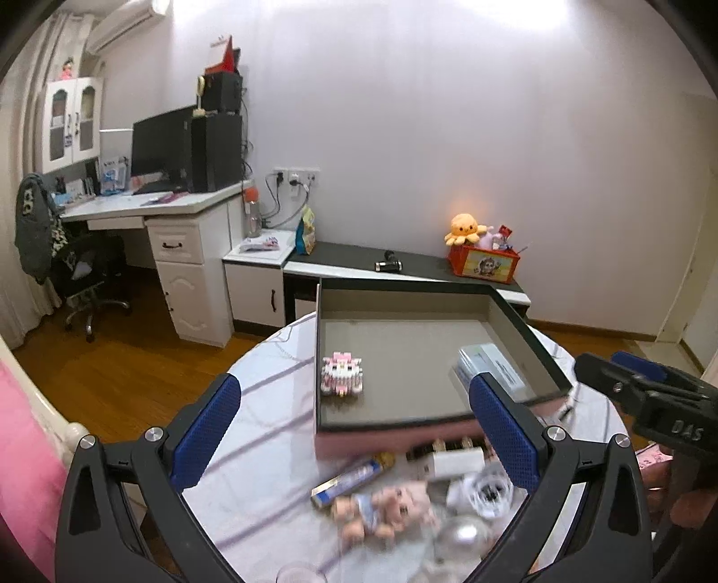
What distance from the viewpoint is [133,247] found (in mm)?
1621

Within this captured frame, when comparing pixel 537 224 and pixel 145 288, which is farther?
pixel 145 288

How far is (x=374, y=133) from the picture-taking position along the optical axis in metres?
1.172

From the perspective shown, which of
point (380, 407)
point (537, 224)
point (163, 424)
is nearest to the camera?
point (380, 407)

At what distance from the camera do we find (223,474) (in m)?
0.186

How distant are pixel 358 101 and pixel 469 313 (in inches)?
46.27

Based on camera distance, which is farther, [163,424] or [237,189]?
[237,189]

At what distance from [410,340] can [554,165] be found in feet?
4.869

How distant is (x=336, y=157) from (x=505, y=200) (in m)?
0.911

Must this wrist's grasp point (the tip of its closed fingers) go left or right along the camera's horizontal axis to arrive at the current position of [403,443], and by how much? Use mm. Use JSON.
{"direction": "right", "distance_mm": 45}

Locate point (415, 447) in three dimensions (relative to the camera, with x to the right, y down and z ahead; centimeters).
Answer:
(5.8, 13.9, 22.1)

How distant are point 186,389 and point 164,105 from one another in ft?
5.376

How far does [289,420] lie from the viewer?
250 mm

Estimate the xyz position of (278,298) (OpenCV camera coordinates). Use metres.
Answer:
(-0.343, 0.013, 1.251)

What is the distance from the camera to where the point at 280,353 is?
330mm

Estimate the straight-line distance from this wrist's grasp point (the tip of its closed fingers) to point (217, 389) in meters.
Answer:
0.064

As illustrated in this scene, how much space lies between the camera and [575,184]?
3.664ft

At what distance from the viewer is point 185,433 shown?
0.064m

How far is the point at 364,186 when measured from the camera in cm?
131.8

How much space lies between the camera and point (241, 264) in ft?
3.838

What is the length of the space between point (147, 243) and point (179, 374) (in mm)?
1134

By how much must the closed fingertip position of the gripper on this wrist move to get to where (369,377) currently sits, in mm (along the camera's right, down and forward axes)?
(20, 60, 177)

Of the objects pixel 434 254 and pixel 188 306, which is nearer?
pixel 188 306

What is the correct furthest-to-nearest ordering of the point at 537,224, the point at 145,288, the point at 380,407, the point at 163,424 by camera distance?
the point at 145,288, the point at 537,224, the point at 163,424, the point at 380,407

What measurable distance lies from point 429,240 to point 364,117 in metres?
0.725

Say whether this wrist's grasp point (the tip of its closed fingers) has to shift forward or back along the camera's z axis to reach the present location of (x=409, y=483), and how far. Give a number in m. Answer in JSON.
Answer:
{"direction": "forward", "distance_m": 0.060}

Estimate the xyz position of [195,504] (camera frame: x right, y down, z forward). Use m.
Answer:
(-0.132, 0.176, 0.154)
